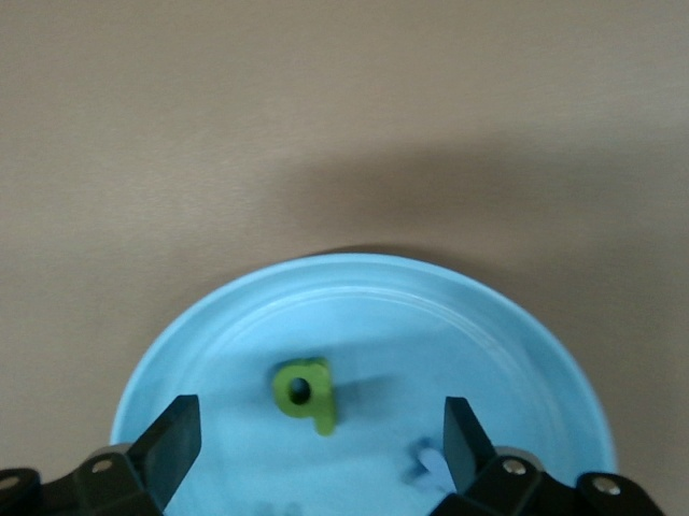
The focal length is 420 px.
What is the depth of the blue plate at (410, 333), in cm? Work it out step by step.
True span ~ 17.4 cm
Edges: (127, 384), (589, 384)
Span in pixels = 589 - 127 = 462 px
Distance from the camera = focal length * true span / span in pixels = 420 * 17.4 / 462 = 15.8 cm
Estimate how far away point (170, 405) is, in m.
0.138
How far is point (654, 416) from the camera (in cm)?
18.1
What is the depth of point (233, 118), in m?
0.169
